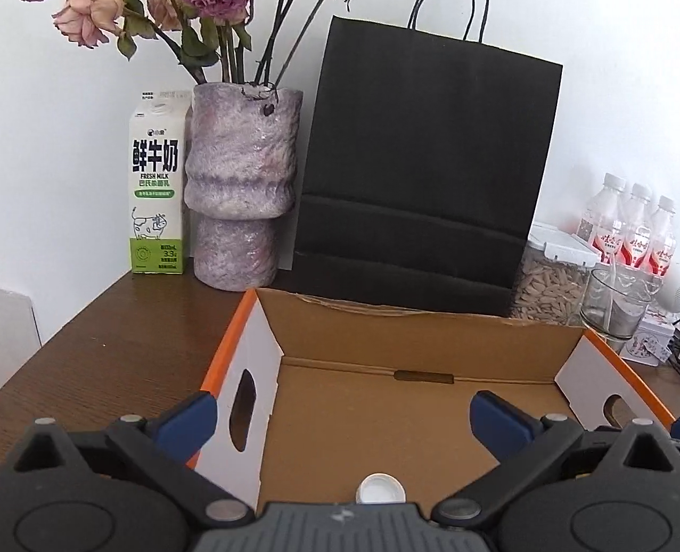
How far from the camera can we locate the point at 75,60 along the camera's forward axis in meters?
0.465

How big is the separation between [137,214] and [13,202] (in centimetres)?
40.0

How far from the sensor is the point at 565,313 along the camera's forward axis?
0.448 m

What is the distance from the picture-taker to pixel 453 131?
383 millimetres

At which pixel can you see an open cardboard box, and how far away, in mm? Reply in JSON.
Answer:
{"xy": [426, 344], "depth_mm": 347}

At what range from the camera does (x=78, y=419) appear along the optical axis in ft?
0.797

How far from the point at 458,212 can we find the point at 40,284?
75.9 centimetres

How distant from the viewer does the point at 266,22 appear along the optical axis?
431mm

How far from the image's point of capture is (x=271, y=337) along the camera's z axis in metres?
0.334

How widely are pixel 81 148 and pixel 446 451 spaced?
2.149ft

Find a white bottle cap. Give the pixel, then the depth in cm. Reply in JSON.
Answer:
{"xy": [380, 488], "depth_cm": 22.0}

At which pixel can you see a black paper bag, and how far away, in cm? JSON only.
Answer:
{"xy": [422, 174], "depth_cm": 40.3}

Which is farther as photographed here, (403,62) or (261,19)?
(261,19)

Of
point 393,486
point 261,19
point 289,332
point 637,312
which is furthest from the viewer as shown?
point 261,19

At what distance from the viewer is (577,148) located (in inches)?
18.54

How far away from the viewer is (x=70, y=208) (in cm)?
56.3

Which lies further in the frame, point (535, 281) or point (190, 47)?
point (535, 281)

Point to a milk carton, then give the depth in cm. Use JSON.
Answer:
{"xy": [156, 190], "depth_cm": 44.1}

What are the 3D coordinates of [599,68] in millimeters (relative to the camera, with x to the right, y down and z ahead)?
(367, -302, 420)

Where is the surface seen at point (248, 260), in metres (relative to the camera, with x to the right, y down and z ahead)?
(-0.107, -0.019, 0.458)

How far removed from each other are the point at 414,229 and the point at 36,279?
717 millimetres
